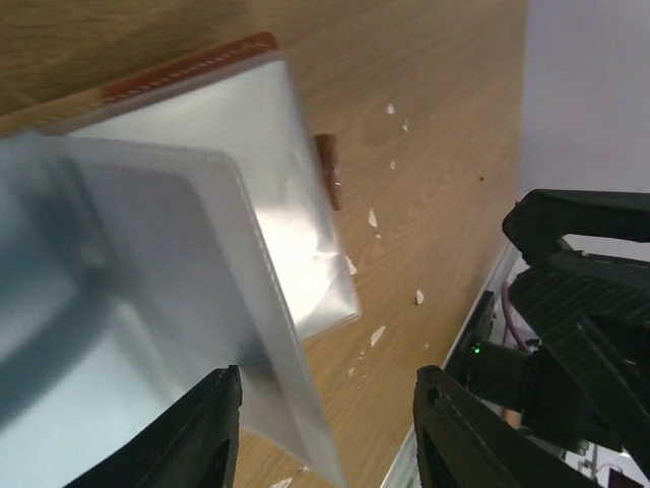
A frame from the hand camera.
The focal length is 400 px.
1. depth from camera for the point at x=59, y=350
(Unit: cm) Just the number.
9.8
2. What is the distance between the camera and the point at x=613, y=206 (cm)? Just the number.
9.7
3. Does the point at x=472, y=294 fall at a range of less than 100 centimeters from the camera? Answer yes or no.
yes
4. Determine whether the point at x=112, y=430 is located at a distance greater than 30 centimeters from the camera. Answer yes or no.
no
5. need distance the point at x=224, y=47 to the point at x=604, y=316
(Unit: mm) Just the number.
115
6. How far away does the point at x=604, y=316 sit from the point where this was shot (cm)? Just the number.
8.3
